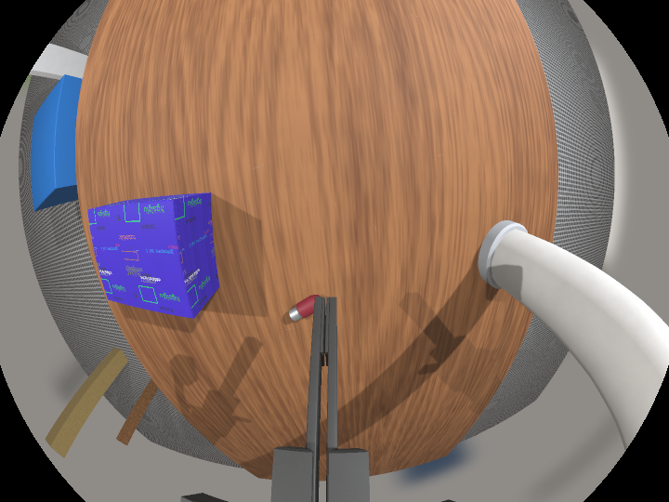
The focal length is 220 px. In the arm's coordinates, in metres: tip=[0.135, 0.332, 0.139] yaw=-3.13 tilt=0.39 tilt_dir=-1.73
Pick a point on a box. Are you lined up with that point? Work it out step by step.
Box: pixel (157, 252)
Where the gripper would land: (323, 252)
Gap right in the image ≈ -0.139 m
Gap up in the image ≈ 0.027 m
Image right, in the arm's axes = (cos(yaw), sin(yaw)) = (cos(-3.13), sin(-3.13)) = (-1.000, -0.012)
Image up, in the arm's axes = (-sin(yaw), cos(yaw)) = (0.012, -1.000)
Move = gap right · image right + gap up · image up = -0.139 · (-1.000, -0.012) + 0.027 · (0.012, -1.000) = (0.139, -0.025) m
Target = tip + move = (0.135, 0.332) + (0.139, -0.025) = (0.274, 0.307) m
Length of the move = √(0.139² + (-0.025)²) = 0.141 m
Lined up (within 0.02 m)? 0.141 ≥ 0.02, so no
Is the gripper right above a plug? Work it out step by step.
Plug: pixel (303, 308)
Where the gripper would land: (323, 252)
Gap right in the image ≈ -0.023 m
Gap up in the image ≈ -0.053 m
Image right, in the arm's axes = (cos(yaw), sin(yaw)) = (cos(-3.13), sin(-3.13)) = (-1.000, -0.012)
Image up, in the arm's axes = (-sin(yaw), cos(yaw)) = (0.012, -1.000)
Move = gap right · image right + gap up · image up = -0.023 · (-1.000, -0.012) + (-0.053) · (0.012, -1.000) = (0.022, 0.053) m
Target = tip + move = (0.135, 0.332) + (0.022, 0.053) = (0.157, 0.385) m
Length of the move = √(0.022² + 0.053²) = 0.057 m
Lined up (within 0.02 m)? 0.057 ≥ 0.02, so no
